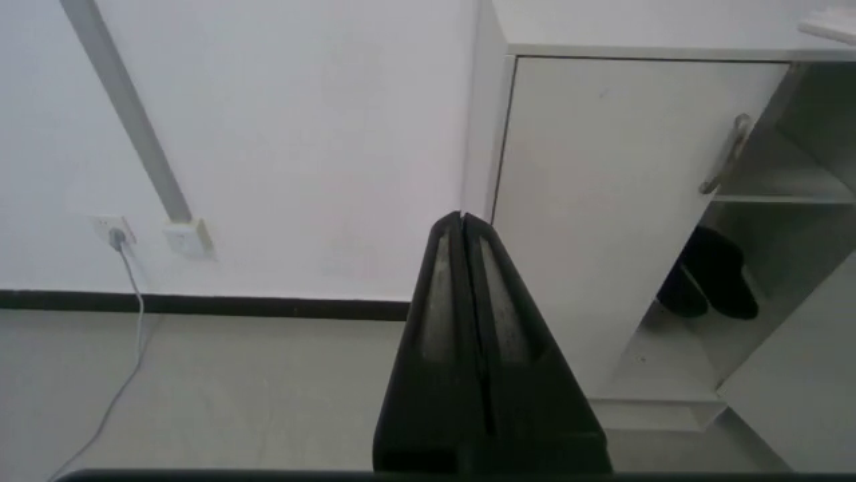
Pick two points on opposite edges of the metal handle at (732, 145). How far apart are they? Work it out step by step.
Real size ≈ 8.2 cm
Edges: (708, 193), (748, 115)
Size in pixels = sqrt((748 - 708)^2 + (193 - 115)^2) = 88 px
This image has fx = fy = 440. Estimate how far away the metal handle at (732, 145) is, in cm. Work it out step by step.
Distance = focal length * real size / size in pixels = 440 * 8.2 / 88 = 41.0 cm
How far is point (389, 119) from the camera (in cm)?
67.8
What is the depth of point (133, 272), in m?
0.933
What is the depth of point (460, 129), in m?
0.688
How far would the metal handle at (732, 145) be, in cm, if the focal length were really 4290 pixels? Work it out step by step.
Distance = focal length * real size / size in pixels = 4290 * 8.2 / 88 = 399.8 cm
